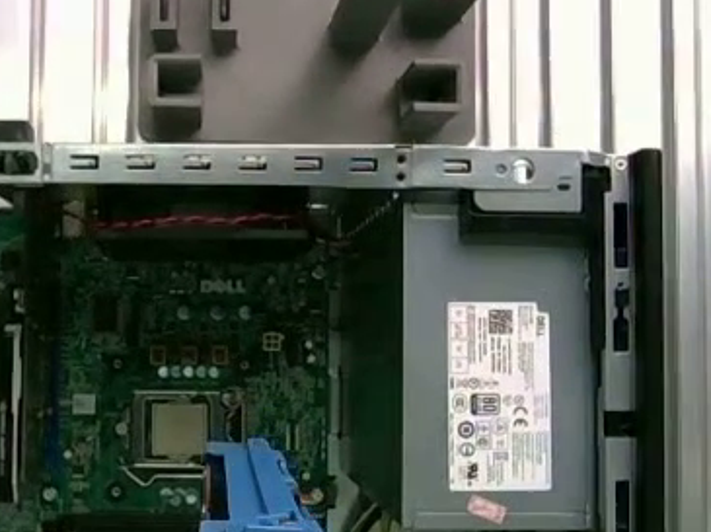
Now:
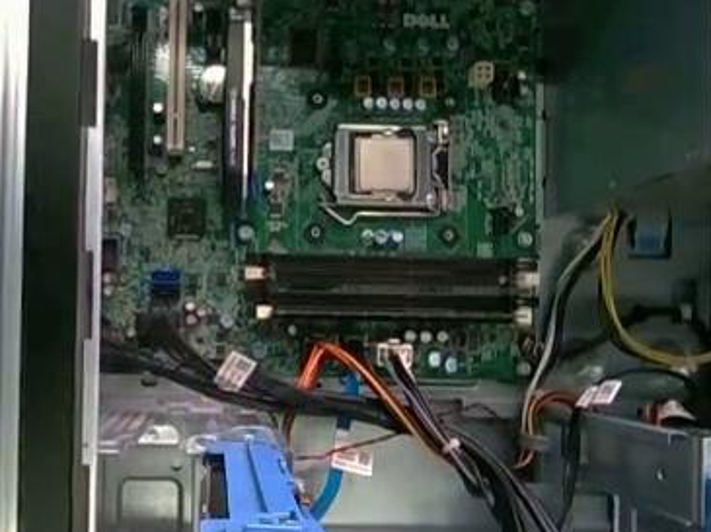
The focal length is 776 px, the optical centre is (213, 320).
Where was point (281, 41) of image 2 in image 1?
[84, 309]
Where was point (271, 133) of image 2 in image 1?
[74, 398]
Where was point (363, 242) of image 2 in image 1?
[161, 501]
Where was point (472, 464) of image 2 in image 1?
out of view
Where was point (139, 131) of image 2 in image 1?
out of view
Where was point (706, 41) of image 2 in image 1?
[400, 411]
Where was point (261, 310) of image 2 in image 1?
out of view
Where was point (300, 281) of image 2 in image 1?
out of view
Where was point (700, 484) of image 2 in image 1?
out of view
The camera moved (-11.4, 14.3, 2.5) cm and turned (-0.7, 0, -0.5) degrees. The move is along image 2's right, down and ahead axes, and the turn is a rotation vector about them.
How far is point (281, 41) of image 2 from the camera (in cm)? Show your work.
Same point in image 1: (84, 309)
Lens distortion: small
With the camera's turn undone = (84, 309) rotated by (0.7, 0, 0.5) degrees = (84, 298)
Parallax in y = 298 - 41 = 257 px
Pixels from centre = 298 - 320 = -22 px
Depth = (focal length * move down - pixels from centre * move ahead) / parallax = (776 * 14.3 - (-22) * 2.5) / 257 = (11096.8 - (-55)) / 257 = 11151.8 / 257 = 43.4 cm
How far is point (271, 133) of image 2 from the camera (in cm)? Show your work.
Same point in image 1: (74, 398)
Lens distortion: small
With the camera's turn undone = (74, 398) rotated by (0.7, 0, 0.5) degrees = (74, 387)
Parallax in y = 387 - 133 = 254 px
Pixels from centre = 387 - 320 = 67 px
Depth = (focal length * move down - pixels from centre * move ahead) / parallax = (776 * 14.3 - 67 * 2.5) / 254 = (11096.8 - 167.5) / 254 = 10929.3 / 254 = 43.0 cm
